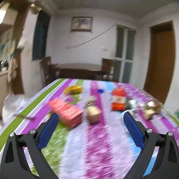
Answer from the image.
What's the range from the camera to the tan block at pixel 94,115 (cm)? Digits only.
25
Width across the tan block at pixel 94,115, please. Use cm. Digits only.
4
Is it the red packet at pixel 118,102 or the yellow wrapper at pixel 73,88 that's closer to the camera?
red packet
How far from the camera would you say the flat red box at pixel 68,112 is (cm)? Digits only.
25
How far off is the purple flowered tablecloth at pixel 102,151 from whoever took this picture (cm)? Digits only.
17
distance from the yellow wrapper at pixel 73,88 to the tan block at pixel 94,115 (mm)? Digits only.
250
